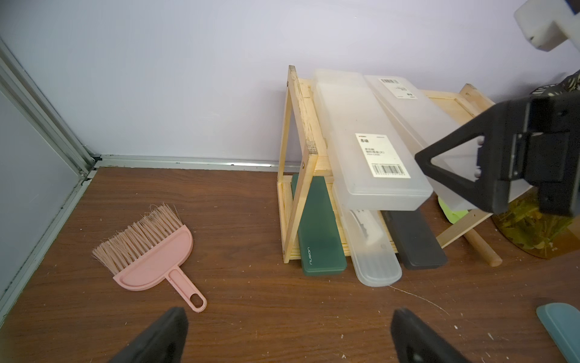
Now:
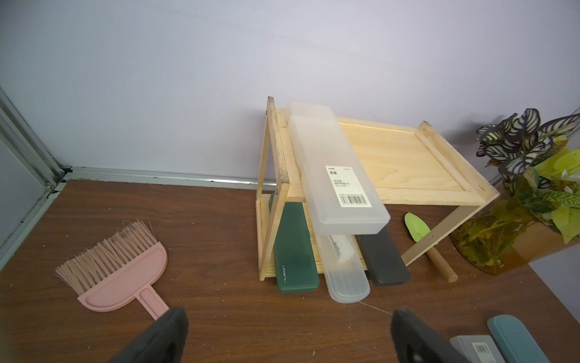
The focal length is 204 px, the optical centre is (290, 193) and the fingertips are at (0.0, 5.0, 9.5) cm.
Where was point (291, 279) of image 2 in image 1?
[317, 261]
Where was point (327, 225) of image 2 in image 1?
[357, 196]
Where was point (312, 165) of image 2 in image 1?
[341, 133]
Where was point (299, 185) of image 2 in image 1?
[326, 158]
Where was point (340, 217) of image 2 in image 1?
[373, 188]
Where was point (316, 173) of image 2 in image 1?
[344, 141]
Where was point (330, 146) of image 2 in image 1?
[360, 112]
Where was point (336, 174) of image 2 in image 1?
[367, 142]
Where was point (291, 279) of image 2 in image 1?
[316, 261]
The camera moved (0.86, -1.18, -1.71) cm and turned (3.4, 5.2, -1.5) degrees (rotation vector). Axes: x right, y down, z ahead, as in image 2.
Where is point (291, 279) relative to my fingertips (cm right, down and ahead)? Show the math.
Match in image 1: (317, 261)
Lens distortion: small
With the camera's turn undone = (317, 261) rotated by (-3.4, -5.2, 1.5) degrees = (297, 275)
Disparity in x = 297 − 291 = 6 px, too small to triangulate
Depth ≈ 33.4 cm
Right of the camera ≈ 0.2 cm
Down from the camera ≈ 13.1 cm
From the fingertips = (right, down, depth) − fingertips = (0.2, 13.1, 33.4) − (0.0, 5.0, 9.5) = (0.2, 8.1, 23.9) cm
Between the fingers? no
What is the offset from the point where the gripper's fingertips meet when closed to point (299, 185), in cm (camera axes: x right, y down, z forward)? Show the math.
Match in image 1: (326, 158)
Lens distortion: small, but non-square pixels can throw off triangulation
Depth ≈ 22.2 cm
Right of the camera = (x − centre x) × depth / focal length = (299 − 290) × 22.2 / 204 = 1.0 cm
Down from the camera = (y − centre y) × depth / focal length = (185 − 193) × 22.2 / 204 = -0.9 cm
From the fingertips = (right, down, depth) − fingertips = (1.0, -0.9, 22.2) − (0.0, 5.0, 9.5) = (1.0, -5.9, 12.7) cm
Between the fingers? no
